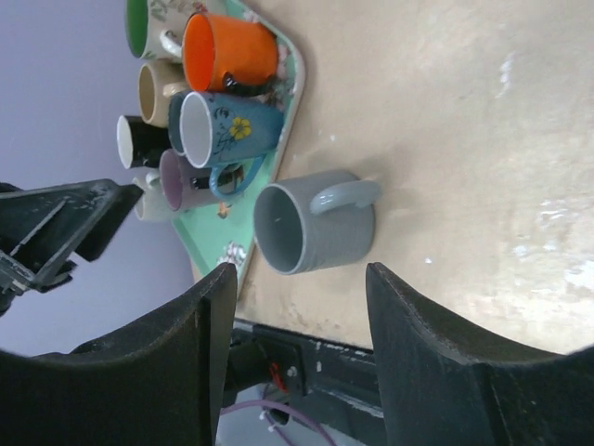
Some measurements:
Which side of the gripper, right or left, faces toward the orange mug in the camera image? Answer: left
If the gripper must move toward the orange mug, should it shift right or left in this view? Answer: left
